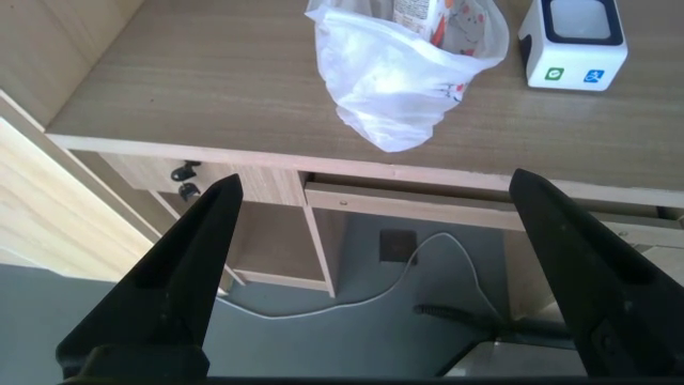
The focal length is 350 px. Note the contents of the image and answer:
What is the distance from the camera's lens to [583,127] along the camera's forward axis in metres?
0.422

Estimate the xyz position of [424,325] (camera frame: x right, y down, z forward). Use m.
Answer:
(0.236, 0.362, 1.007)

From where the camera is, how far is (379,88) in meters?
0.358

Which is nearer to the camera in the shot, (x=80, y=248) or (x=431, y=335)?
(x=80, y=248)

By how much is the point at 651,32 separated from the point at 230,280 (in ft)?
3.603

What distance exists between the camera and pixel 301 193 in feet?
1.702

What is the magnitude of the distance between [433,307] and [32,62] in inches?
39.95

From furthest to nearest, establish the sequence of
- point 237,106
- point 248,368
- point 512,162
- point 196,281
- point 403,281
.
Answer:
point 403,281, point 248,368, point 237,106, point 512,162, point 196,281

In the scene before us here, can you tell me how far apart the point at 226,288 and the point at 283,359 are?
27.9 centimetres

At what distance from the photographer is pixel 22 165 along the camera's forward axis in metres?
0.500

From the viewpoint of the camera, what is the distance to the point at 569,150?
15.93 inches

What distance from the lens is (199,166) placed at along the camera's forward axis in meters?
0.477

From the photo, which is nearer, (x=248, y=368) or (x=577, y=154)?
(x=577, y=154)

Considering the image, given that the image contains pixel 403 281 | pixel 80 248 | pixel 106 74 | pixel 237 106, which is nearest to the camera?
pixel 237 106

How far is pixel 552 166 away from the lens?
0.394 metres

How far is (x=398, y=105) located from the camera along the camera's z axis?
0.372 m

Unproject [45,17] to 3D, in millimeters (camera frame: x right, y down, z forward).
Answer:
(-381, -234, 438)

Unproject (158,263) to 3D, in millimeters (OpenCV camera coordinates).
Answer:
(-46, 16, 87)

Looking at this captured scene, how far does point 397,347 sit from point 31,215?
2.963 ft

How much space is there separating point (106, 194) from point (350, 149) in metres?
0.436

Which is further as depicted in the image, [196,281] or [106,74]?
[106,74]

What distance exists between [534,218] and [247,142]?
36.8 cm

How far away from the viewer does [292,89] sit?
1.546 feet
